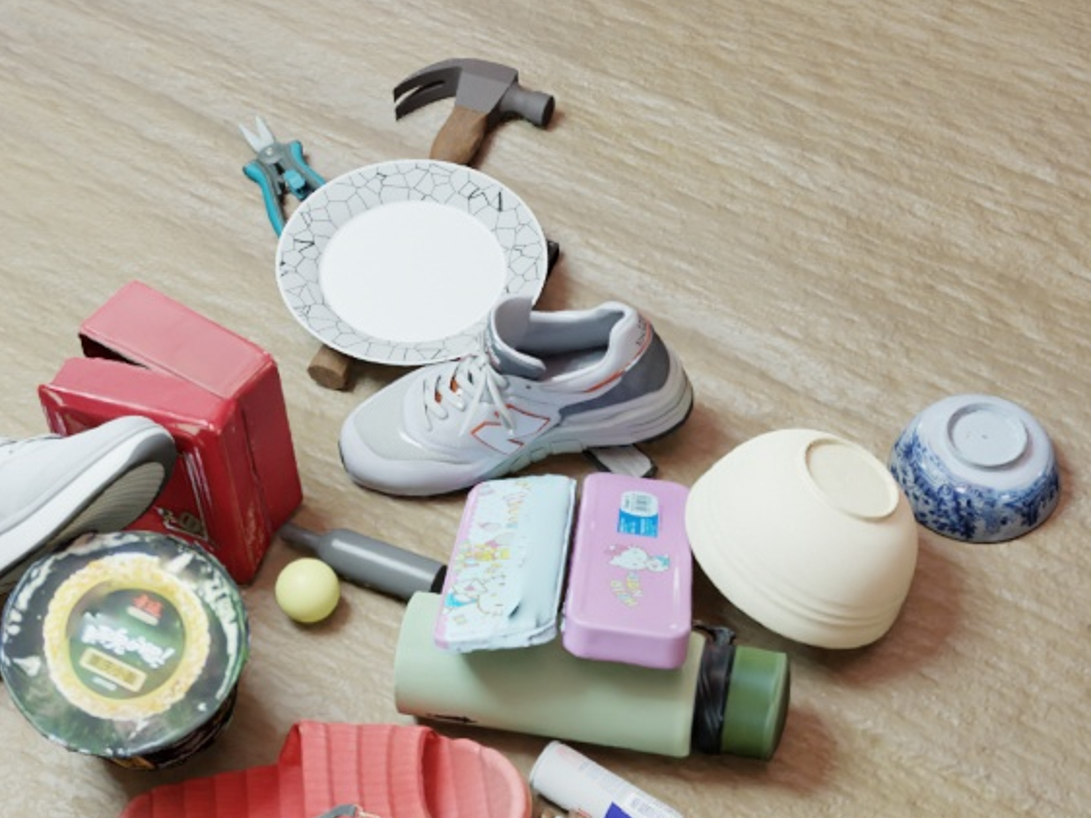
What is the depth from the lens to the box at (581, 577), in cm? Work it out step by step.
Edge pixels: (447, 572), (692, 571)
Actual size across the line of sight ~ 14.9 cm
Size in pixels = sqrt((692 - 447)**2 + (572 - 571)**2) = 245 px
Focal length ~ 1780 px
Depth = focal length * actual size / size in pixels = 1780 * 14.9 / 245 = 108.3 cm
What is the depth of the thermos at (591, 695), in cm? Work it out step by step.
Edge pixels: (394, 658), (789, 703)
Actual size across the line of sight ~ 23.8 cm
Size in pixels = sqrt((789 - 394)**2 + (703 - 658)**2) = 398 px
Depth = focal length * actual size / size in pixels = 1780 * 23.8 / 398 = 106.4 cm
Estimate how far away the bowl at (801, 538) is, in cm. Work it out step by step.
Edge pixels: (687, 535), (919, 537)
Actual size across the line of sight ~ 14.2 cm
Size in pixels = sqrt((919 - 687)**2 + (537 - 535)**2) = 232 px
Depth = focal length * actual size / size in pixels = 1780 * 14.2 / 232 = 108.9 cm
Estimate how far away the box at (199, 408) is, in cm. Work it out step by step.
Edge pixels: (64, 362), (297, 510)
Actual size across the line of sight ~ 17.5 cm
Size in pixels = sqrt((297 - 64)**2 + (510 - 362)**2) = 276 px
Depth = focal length * actual size / size in pixels = 1780 * 17.5 / 276 = 112.9 cm
